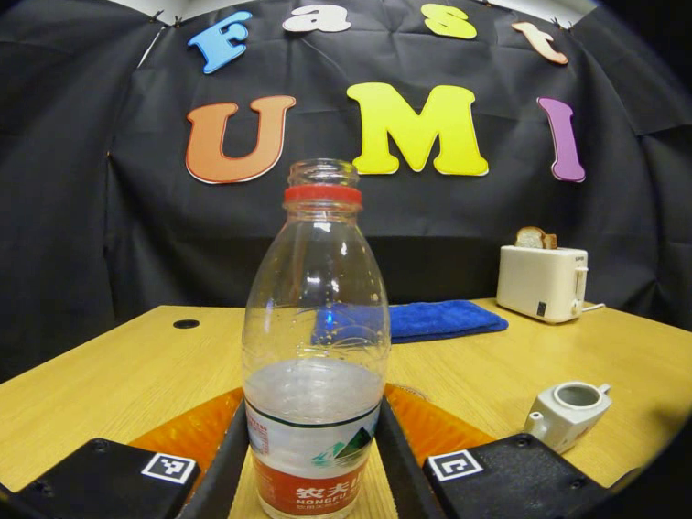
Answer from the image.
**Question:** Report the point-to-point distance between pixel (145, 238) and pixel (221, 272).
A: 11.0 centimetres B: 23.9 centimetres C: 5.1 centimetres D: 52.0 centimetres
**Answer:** B

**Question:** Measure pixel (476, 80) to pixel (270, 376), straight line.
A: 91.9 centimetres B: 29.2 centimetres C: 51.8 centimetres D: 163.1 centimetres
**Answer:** A

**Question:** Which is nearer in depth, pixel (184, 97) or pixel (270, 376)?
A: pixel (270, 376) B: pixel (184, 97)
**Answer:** A

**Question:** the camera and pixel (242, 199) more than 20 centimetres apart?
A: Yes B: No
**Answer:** A

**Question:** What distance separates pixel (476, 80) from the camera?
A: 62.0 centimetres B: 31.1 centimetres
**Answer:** A

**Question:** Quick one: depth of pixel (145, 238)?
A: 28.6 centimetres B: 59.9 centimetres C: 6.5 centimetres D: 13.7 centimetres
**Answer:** B

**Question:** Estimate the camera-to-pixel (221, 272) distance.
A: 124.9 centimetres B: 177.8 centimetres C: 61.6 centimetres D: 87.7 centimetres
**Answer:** C

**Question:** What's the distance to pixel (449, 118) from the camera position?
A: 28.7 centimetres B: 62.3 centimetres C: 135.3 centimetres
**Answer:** B

